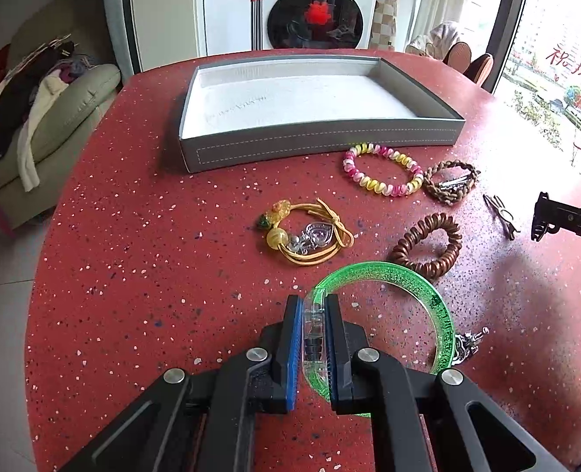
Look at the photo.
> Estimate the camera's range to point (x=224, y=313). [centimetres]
14.8
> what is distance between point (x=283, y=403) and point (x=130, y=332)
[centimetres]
12.6
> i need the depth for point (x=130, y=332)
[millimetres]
139
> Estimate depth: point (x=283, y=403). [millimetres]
62
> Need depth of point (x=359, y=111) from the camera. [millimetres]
284
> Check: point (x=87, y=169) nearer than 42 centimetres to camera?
yes
